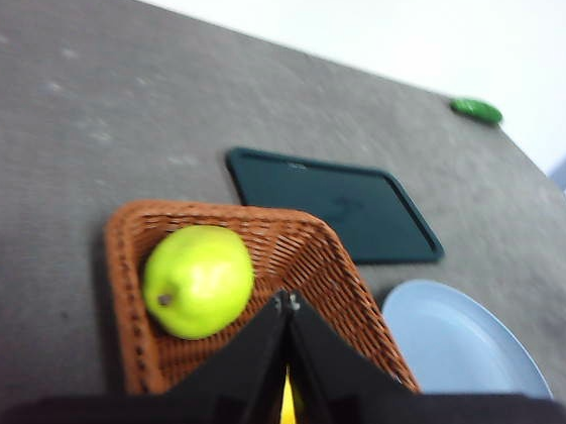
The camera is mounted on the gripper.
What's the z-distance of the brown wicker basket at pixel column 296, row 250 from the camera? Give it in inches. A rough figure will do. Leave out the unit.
16
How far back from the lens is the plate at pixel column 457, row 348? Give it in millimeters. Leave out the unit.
471
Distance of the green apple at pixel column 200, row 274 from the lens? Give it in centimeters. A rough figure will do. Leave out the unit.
28
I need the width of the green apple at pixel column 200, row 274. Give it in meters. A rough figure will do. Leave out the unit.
0.07
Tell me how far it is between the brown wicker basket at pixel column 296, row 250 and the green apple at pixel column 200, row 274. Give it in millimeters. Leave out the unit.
139
